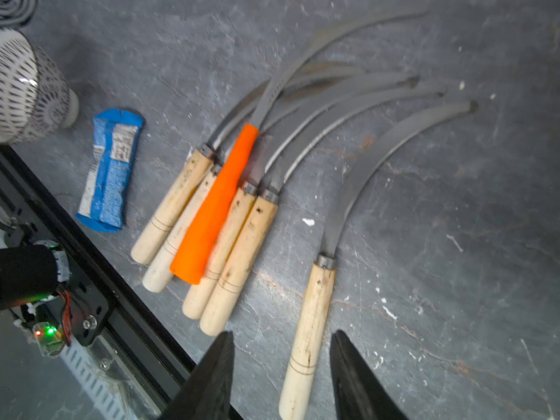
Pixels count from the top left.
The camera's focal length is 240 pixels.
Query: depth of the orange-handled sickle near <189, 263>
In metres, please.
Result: 0.206m
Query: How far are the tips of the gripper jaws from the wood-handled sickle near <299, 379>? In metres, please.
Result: 0.130m
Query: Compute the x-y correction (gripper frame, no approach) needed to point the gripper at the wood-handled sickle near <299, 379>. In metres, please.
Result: 0.013m right / 0.117m down
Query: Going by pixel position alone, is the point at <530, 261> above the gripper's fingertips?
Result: yes
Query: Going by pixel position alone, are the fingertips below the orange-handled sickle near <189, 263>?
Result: yes
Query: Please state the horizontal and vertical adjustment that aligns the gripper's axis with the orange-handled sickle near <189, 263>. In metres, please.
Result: 0.083m left / 0.043m down
